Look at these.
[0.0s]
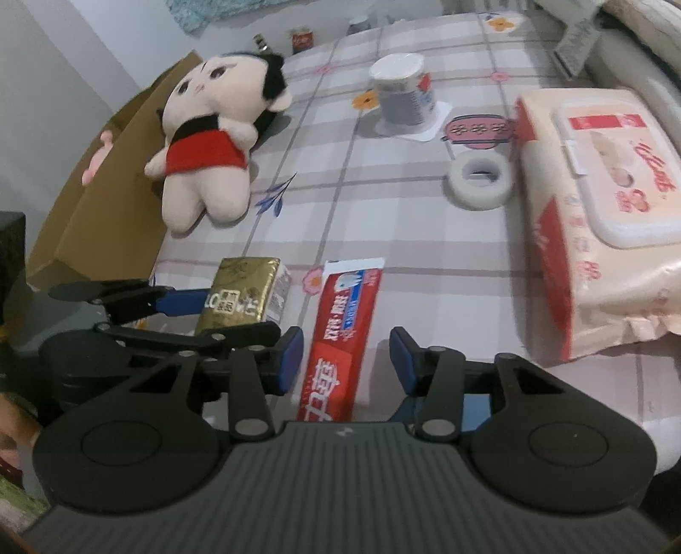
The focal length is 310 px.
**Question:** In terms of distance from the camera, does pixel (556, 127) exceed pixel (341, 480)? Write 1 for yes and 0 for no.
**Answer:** 1

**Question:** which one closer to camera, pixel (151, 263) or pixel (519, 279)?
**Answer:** pixel (519, 279)

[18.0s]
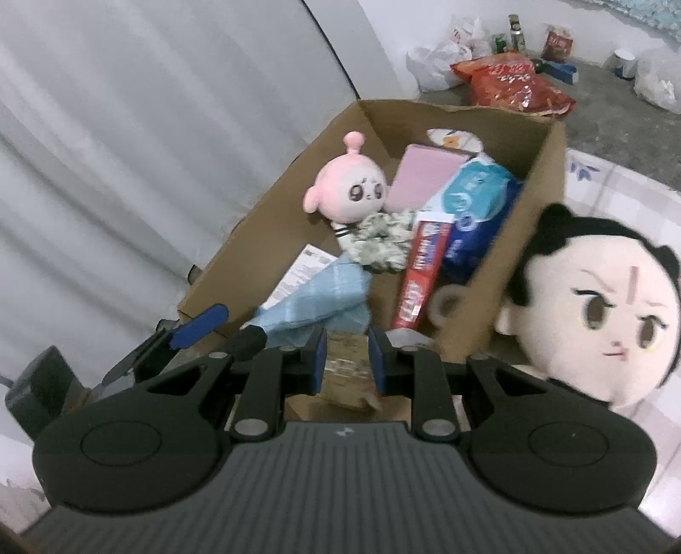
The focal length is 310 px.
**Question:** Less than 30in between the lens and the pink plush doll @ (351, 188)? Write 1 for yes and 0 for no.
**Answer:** 1

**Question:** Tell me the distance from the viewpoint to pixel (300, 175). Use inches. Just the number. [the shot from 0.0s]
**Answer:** 11.5

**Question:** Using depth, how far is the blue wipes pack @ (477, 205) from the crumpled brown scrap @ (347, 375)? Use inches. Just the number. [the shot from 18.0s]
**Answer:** 8.5

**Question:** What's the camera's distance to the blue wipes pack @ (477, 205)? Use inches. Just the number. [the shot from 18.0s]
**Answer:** 12.0

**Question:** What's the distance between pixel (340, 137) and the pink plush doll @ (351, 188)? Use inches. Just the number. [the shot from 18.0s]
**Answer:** 3.7

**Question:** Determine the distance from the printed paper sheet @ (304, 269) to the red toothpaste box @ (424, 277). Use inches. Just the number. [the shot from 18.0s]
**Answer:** 6.8

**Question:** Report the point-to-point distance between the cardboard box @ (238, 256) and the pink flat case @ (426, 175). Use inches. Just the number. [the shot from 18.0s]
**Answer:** 10.1

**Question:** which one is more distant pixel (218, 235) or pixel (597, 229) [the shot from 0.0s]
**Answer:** pixel (218, 235)

